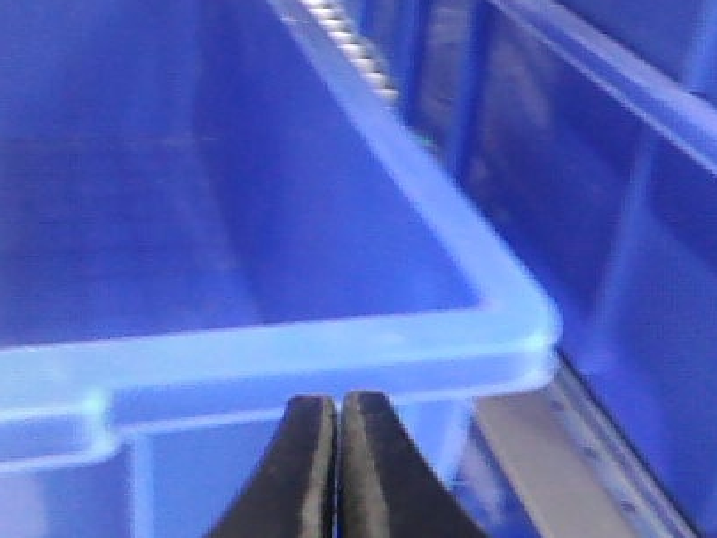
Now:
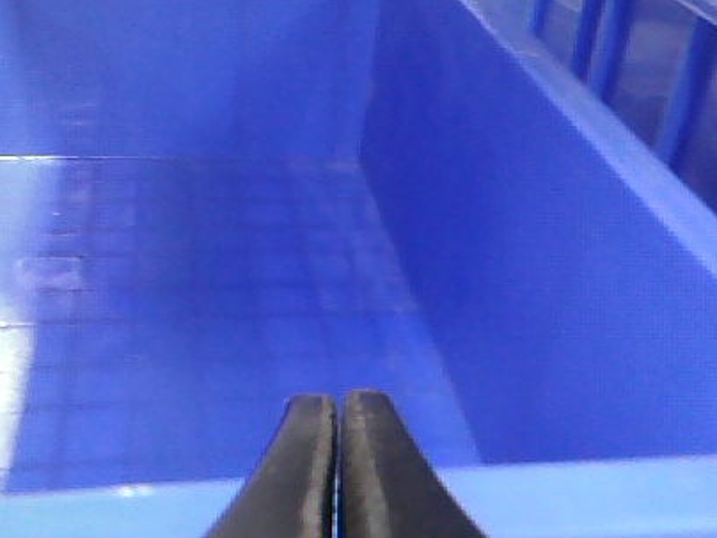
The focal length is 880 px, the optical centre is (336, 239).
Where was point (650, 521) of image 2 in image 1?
[290, 362]
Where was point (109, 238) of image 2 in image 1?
out of view
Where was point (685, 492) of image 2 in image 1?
[325, 342]
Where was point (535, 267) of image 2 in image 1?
[307, 208]
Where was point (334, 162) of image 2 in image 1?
[168, 137]
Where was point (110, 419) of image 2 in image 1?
out of view
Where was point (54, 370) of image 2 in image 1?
out of view
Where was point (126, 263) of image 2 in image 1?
out of view
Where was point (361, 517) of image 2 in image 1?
on the gripper
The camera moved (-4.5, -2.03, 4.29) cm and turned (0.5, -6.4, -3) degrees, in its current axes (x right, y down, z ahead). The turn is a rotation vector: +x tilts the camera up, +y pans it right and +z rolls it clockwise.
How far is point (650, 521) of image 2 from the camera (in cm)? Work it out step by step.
In image 1: (290, 362)
Lens distortion: small
With the camera's turn undone = (290, 362) rotated by (-0.5, 6.4, 3) degrees = (382, 370)
Shift in x = 382 - 650 = -268 px
Pixels from centre = 382 - 336 = 46 px
Depth = (focal length * move right - pixels from centre * move ahead) / shift = (880 * (-4.5) - 46 * 4.29) / (-268) = (-3960 - 197.34) / (-268) = -4157.34 / (-268) = 15.5 cm
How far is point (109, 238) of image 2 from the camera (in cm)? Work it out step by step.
In image 1: out of view, so can't triangulate
Depth: about 51.9 cm
